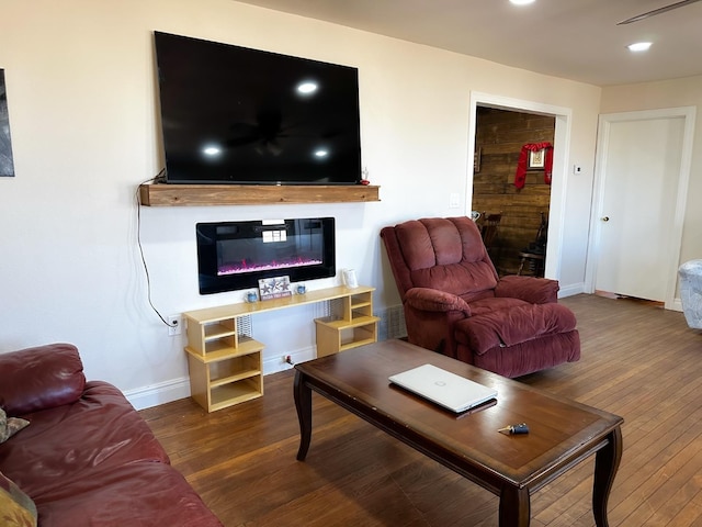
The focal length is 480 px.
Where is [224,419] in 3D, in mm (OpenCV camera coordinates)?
(-718, 886, 2695)

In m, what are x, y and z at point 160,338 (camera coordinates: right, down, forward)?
(-1.15, 0.45, 2.87)

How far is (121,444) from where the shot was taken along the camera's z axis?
1615 mm

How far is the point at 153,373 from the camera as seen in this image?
9.39ft

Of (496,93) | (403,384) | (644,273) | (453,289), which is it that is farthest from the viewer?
(644,273)

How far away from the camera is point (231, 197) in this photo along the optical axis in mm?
2879

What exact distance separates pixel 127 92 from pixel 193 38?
1.60ft

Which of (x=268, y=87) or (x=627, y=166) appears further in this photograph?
(x=627, y=166)

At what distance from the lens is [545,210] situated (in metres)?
6.09

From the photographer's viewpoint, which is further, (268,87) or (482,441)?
(268,87)

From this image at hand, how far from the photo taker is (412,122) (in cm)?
389

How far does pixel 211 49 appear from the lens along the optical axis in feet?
9.10

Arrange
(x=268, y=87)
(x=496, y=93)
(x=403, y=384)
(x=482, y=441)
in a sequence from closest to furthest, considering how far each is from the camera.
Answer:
(x=482, y=441), (x=403, y=384), (x=268, y=87), (x=496, y=93)

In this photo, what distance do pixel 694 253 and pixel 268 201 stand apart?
461 centimetres

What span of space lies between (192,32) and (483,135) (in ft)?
16.1

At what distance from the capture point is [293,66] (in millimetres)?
3117

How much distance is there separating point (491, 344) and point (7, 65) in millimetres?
2939

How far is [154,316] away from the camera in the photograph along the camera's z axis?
2.83 m

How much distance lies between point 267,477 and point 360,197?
202 centimetres

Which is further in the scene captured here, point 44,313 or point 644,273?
point 644,273

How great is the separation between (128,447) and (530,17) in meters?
3.34

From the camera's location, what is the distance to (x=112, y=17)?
2.51 m

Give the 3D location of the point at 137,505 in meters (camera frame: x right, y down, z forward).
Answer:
(-0.58, 0.66, 1.29)
